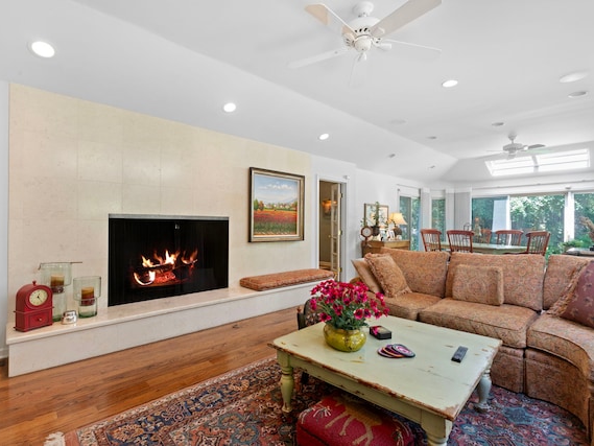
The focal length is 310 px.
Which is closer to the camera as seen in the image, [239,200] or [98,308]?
[98,308]

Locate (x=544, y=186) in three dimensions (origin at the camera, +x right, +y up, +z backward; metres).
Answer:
(5.83, 0.86, -7.44)

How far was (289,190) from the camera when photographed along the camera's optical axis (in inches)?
196

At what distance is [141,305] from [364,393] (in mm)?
2606

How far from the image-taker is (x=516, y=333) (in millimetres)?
2333

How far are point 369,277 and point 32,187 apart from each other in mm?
3344

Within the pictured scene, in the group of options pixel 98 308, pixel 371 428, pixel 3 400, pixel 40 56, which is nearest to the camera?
pixel 371 428

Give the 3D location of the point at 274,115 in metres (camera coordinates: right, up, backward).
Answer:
(-0.30, 1.39, -4.00)

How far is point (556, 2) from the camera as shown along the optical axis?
2134 millimetres

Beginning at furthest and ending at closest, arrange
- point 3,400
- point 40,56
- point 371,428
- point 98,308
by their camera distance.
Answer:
point 98,308 → point 40,56 → point 3,400 → point 371,428

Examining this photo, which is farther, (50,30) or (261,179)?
(261,179)

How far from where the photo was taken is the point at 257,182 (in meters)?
4.52

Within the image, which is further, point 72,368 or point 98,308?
point 98,308

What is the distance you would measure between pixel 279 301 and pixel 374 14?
3341 millimetres

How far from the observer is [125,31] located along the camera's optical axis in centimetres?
243

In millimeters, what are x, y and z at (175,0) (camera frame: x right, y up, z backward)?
(-835, 1530, -2117)

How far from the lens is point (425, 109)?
4.23 m

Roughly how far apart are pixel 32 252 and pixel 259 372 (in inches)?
89.6

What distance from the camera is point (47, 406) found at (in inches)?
78.7

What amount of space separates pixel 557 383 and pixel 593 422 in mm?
524

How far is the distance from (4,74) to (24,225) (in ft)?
4.13

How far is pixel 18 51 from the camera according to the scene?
2.39 metres

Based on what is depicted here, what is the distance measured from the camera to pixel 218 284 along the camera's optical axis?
13.5ft
